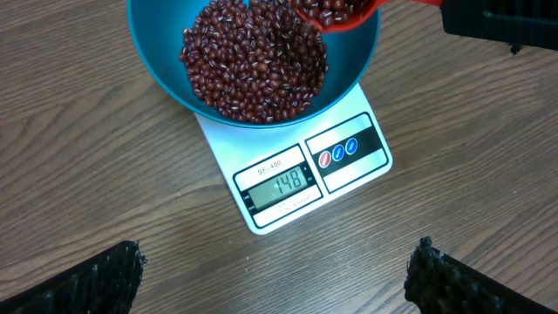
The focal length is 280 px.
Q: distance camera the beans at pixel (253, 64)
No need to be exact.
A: It's roughly 9 in from the lens.
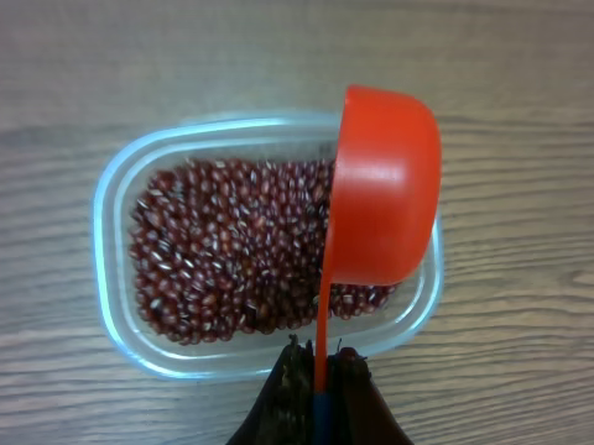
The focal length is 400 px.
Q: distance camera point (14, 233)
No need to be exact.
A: It's roughly 10 in from the lens.
